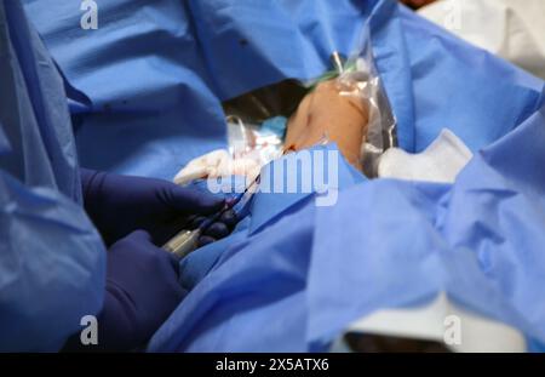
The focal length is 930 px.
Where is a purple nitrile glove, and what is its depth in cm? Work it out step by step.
Position in the image: (147, 207)
Edge pixels: (84, 196), (235, 221)
Span in pixels = √((235 − 84)² + (221 − 196)²) = 153 px
Physical span ≈ 16.0 cm
Distance = focal length × physical span ÷ span in pixels = 930 × 16.0 ÷ 153 = 97.3 cm
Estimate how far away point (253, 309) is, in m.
0.79
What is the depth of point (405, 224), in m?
0.74
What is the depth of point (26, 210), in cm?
73.9
